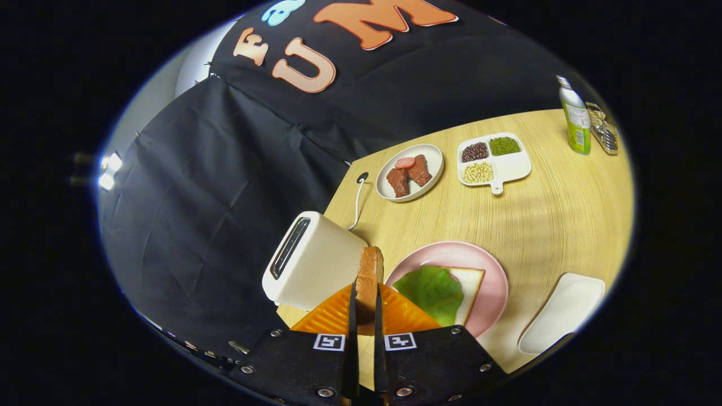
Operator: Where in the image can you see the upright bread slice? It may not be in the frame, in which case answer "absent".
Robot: (369, 265)
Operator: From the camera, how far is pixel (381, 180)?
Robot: 52.8 cm
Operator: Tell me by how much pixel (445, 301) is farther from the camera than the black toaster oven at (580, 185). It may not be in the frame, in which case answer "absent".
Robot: absent
